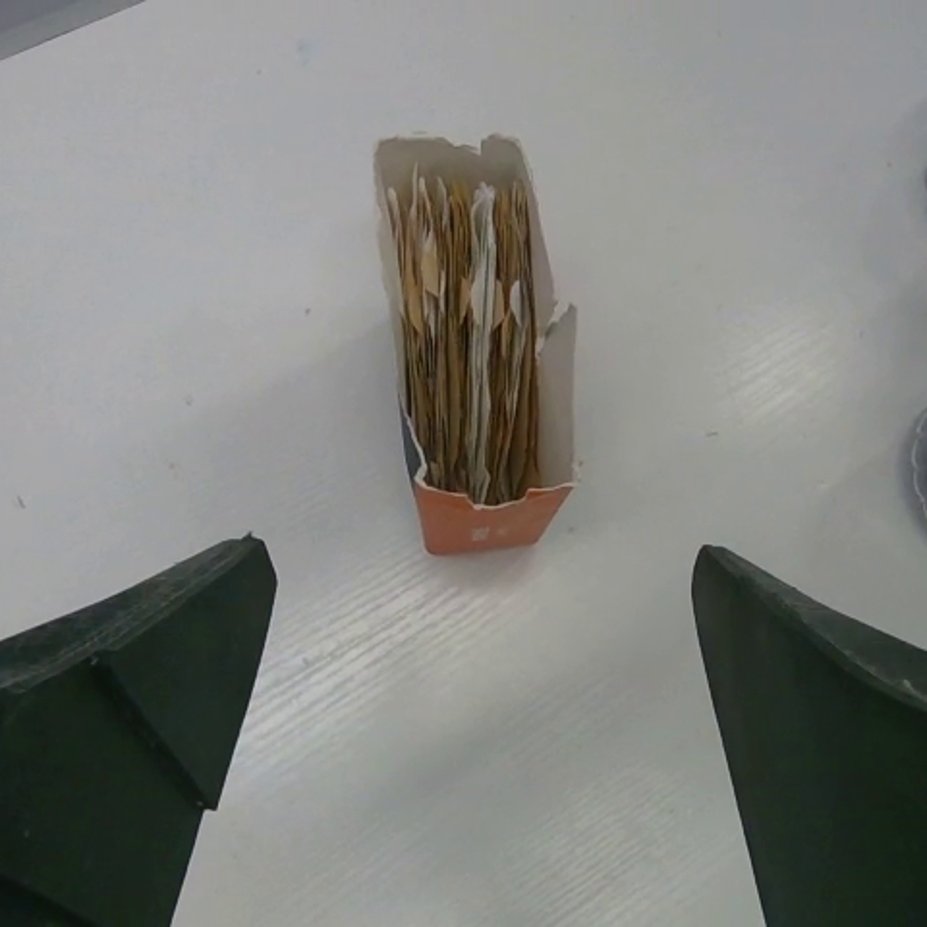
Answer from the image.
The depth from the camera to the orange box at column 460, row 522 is 27.5cm.
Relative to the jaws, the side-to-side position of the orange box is 1.2cm left.
